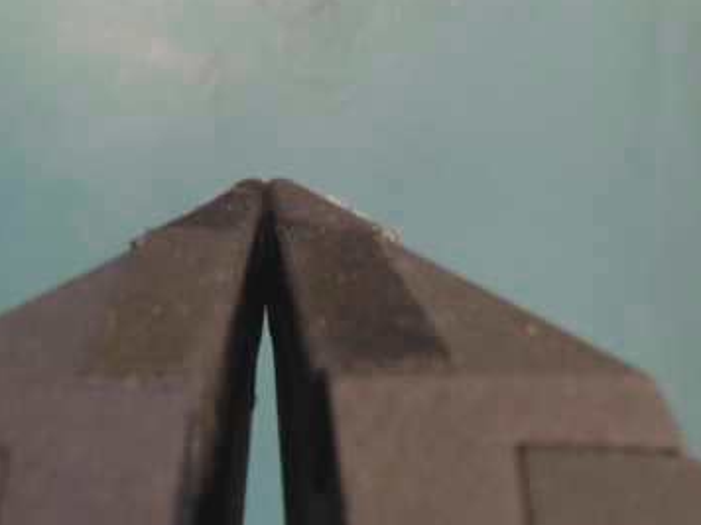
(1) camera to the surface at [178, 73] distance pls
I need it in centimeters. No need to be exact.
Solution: Around 29 centimeters.
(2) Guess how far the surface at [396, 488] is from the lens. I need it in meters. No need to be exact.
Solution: Somewhere near 0.08 meters.
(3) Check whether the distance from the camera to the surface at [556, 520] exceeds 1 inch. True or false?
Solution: True
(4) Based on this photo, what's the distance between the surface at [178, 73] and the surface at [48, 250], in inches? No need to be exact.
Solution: Around 2 inches, point to point.
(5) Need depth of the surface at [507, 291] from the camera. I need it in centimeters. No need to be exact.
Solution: Estimated at 28 centimeters.
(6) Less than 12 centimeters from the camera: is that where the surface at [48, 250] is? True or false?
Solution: False
